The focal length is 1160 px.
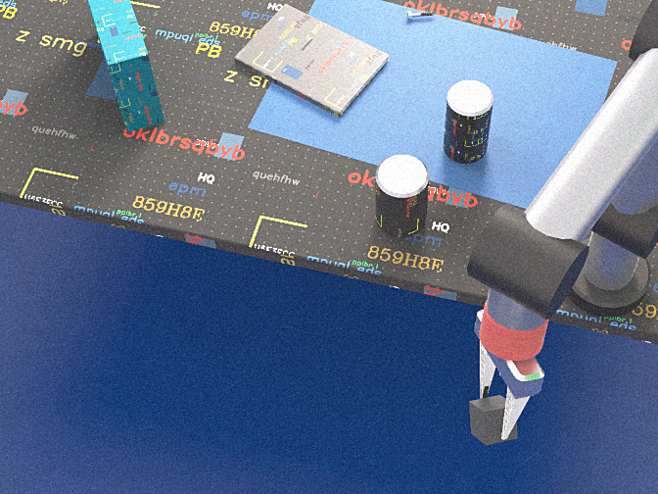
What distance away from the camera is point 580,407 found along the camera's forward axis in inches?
85.47

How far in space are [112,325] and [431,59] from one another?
2.868 ft

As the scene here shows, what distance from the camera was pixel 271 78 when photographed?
1.823 metres

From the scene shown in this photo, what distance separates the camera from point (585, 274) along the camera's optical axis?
5.195 ft

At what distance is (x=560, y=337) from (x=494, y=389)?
0.570 ft

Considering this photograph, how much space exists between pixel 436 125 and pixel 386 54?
154mm

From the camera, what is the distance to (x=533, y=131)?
1.760 m

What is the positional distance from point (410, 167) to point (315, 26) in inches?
15.41

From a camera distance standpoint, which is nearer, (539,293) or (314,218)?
(539,293)

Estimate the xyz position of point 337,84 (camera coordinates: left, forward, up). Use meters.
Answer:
(-0.013, 1.806, 0.253)

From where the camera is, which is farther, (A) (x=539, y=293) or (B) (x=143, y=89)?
(B) (x=143, y=89)

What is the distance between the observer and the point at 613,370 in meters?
2.208

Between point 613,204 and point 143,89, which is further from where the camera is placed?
point 143,89

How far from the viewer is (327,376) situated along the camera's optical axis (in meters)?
2.223

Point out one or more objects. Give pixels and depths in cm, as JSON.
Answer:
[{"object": "block", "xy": [490, 419], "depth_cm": 136.5}, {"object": "can", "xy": [401, 195], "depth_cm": 157.5}, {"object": "book", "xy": [312, 60], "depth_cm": 183.5}]

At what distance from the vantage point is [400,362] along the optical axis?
223.4 centimetres

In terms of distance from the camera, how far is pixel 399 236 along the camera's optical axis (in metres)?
1.659

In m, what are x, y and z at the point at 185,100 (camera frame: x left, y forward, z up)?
(0.225, 1.817, 0.229)
